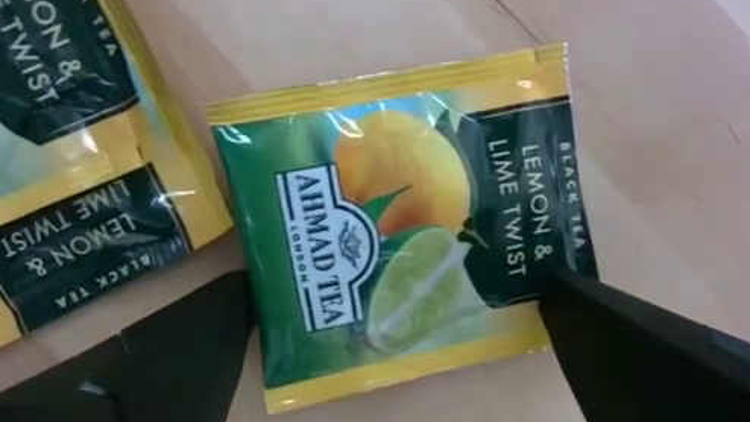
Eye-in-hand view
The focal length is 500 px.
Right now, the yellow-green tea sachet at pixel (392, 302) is 1.7 centimeters from the gripper tips.
